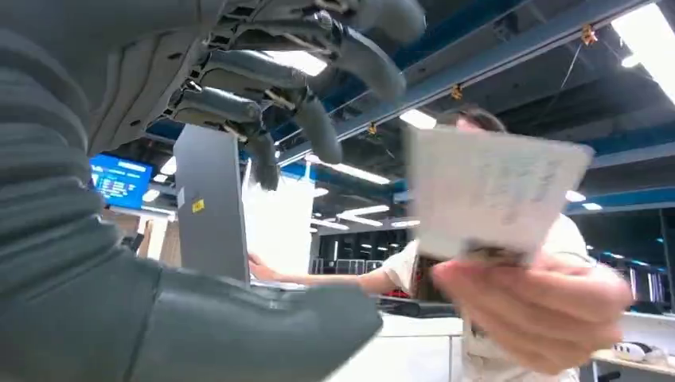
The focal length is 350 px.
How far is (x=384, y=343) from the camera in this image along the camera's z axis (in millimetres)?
354
